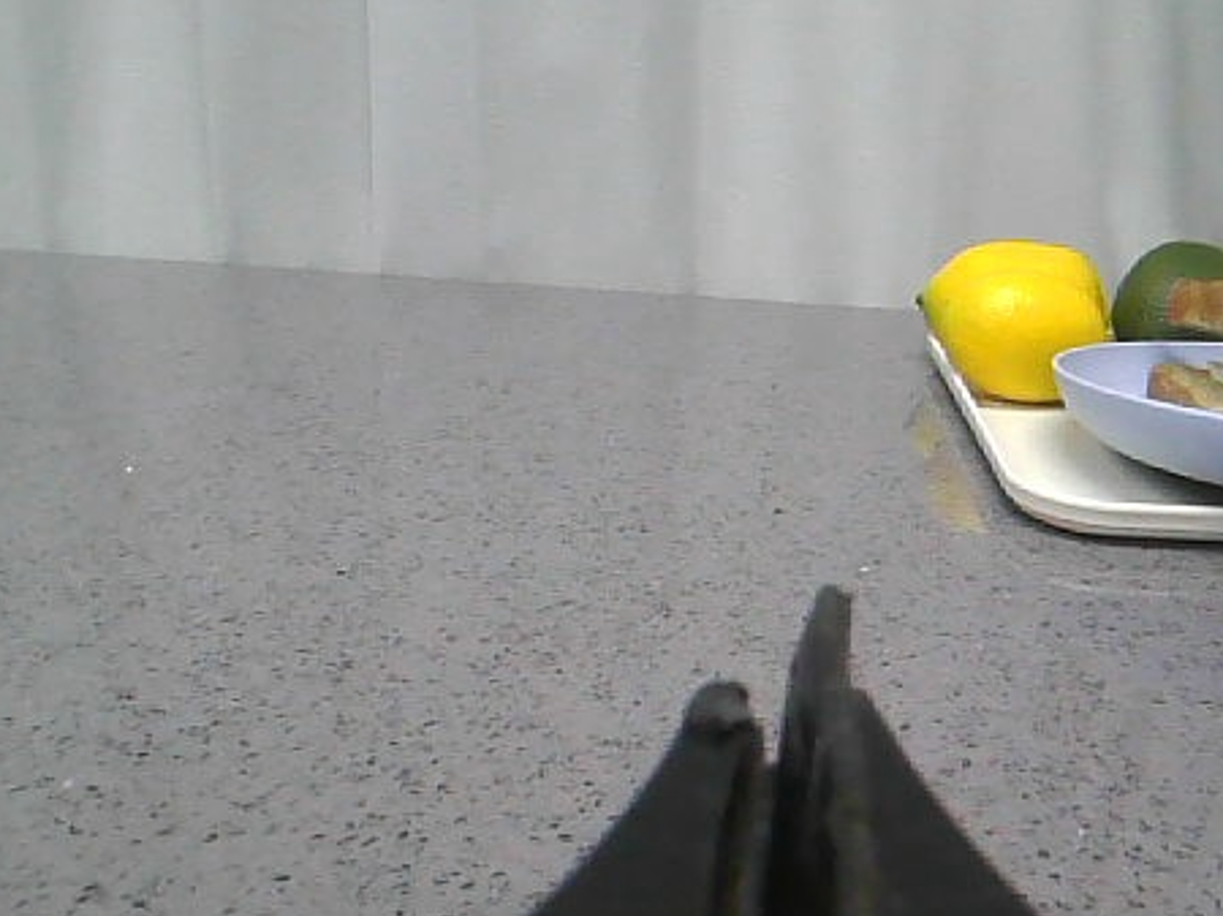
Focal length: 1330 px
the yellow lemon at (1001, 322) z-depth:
574 mm
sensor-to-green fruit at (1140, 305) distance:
633 mm
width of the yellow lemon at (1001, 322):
75 mm
